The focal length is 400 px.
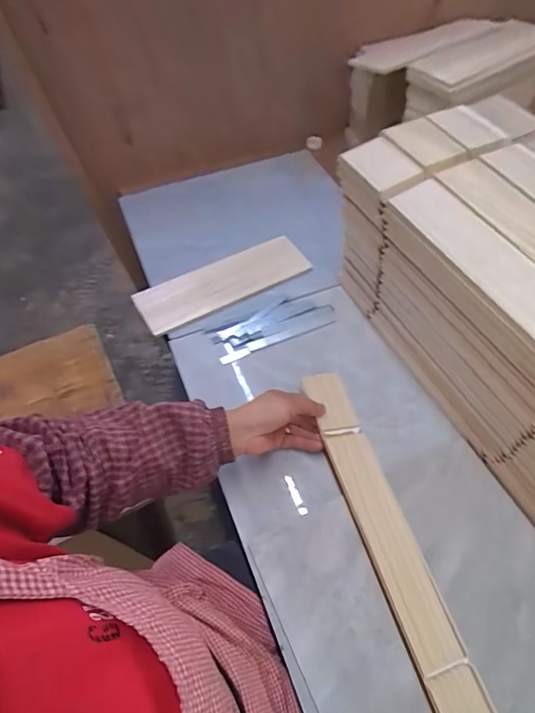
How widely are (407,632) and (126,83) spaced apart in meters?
0.938

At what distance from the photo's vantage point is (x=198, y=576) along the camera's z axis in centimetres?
46.5

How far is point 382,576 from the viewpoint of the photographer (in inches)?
14.88

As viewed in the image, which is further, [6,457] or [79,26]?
[79,26]

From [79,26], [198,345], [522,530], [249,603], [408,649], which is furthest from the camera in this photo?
[79,26]

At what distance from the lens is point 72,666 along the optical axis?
0.629 ft

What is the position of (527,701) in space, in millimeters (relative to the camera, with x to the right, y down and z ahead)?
(245, 325, 280)

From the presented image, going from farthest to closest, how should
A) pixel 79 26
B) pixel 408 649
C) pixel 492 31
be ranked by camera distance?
pixel 492 31 > pixel 79 26 > pixel 408 649

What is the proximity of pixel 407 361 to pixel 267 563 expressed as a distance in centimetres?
33.8

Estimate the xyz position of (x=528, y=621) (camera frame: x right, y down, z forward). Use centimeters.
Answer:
(26.9, 27.2, 32.4)

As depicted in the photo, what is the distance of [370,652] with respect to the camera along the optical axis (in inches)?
12.88

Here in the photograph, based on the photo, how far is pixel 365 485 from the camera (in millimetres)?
451

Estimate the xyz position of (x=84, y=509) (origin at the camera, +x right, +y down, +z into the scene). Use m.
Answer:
(-0.168, 0.151, 0.381)

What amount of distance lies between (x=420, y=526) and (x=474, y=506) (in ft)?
0.218

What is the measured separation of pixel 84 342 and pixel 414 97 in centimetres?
85.6

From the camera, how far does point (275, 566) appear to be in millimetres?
400

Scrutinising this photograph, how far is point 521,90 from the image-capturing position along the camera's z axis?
0.859 meters

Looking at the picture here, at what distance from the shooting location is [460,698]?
28.4 centimetres

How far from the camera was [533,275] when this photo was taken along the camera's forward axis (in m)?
0.361

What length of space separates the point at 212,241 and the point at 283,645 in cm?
69.1

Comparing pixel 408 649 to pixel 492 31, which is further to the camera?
pixel 492 31

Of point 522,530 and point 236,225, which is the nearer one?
point 522,530

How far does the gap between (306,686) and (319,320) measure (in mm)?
492
